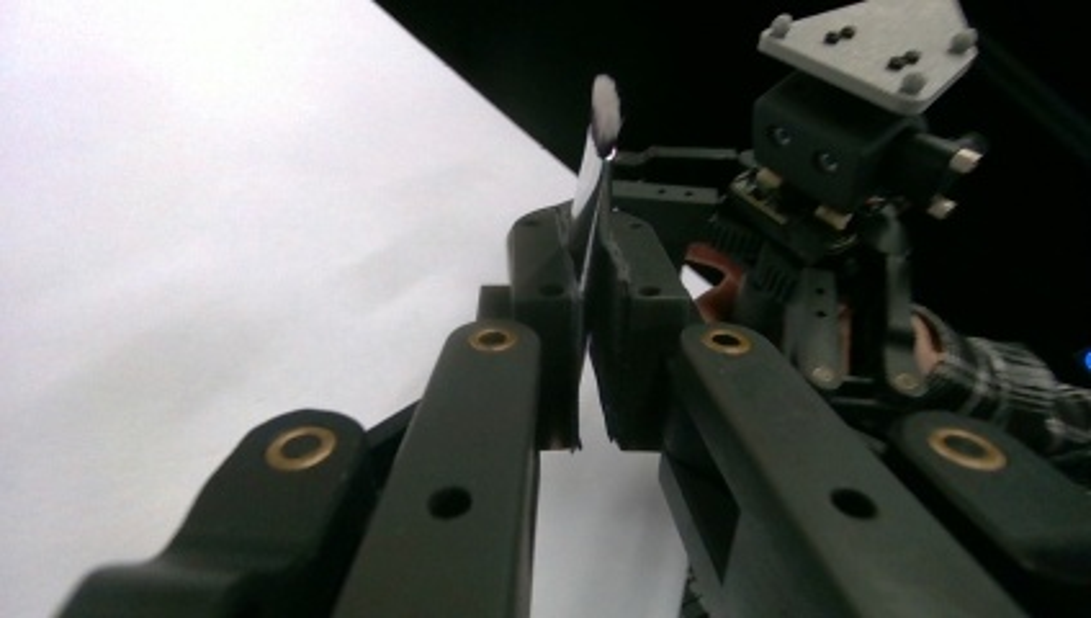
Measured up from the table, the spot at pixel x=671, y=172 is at 13.9cm.
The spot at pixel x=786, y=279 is 14.8cm above the table.
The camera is 20.5cm above the table.
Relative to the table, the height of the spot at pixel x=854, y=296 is 15.6cm.
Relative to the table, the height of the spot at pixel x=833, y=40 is 21.0cm.
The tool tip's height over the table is 15.0cm.
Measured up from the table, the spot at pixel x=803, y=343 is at 14.6cm.
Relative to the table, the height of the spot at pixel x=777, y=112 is 18.4cm.
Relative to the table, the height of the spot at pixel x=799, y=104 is 19.0cm.
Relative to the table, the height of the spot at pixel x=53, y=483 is 0.0cm.
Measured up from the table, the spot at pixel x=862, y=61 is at 21.0cm.
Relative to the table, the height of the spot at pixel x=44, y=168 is 0.0cm.
